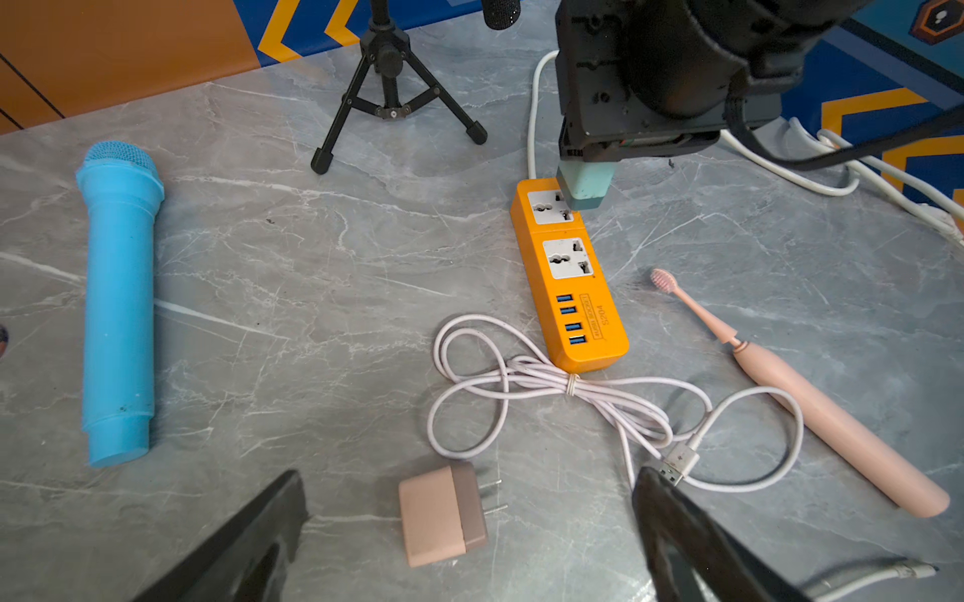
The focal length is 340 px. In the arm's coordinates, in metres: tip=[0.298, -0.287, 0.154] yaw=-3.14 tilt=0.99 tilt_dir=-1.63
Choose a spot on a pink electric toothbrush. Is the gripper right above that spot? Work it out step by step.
Pink electric toothbrush: at (868, 448)
Spot straight below the gripper: (452, 493)
Error right in the image ≈ 0.283 m
Error up in the image ≈ 0.026 m
Image right, in the arm's axes = (cos(yaw), sin(yaw)) = (cos(-3.14), sin(-3.14)) = (-1.000, -0.002)
Image up, in the arm's axes = (-sin(yaw), cos(yaw)) = (0.002, -1.000)
Move = error right × image right + error up × image up = 0.283 × (-1.000, -0.002) + 0.026 × (0.002, -1.000) = (-0.283, -0.027) m
New position = tip + move = (0.298, -0.287) + (-0.283, -0.027) = (0.015, -0.314) m
Distance to move = √((-0.283)² + (-0.027)²) = 0.284 m
Lined up (within 0.02 m)? 0.284 ≥ 0.02, so no
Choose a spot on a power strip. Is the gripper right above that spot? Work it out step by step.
Power strip: at (587, 341)
Spot straight below the gripper: (452, 493)
Error right in the image ≈ 0.092 m
Error up in the image ≈ 0.089 m
Image right, in the arm's axes = (cos(yaw), sin(yaw)) = (cos(-3.14), sin(-3.14)) = (-1.000, -0.002)
Image up, in the arm's axes = (-sin(yaw), cos(yaw)) = (0.002, -1.000)
Move = error right × image right + error up × image up = 0.092 × (-1.000, -0.002) + 0.089 × (0.002, -1.000) = (-0.092, -0.089) m
New position = tip + move = (0.298, -0.287) + (-0.092, -0.089) = (0.206, -0.376) m
Distance to move = √((-0.092)² + (-0.089)²) = 0.128 m
Lined up (within 0.02 m)? 0.128 ≥ 0.02, so no
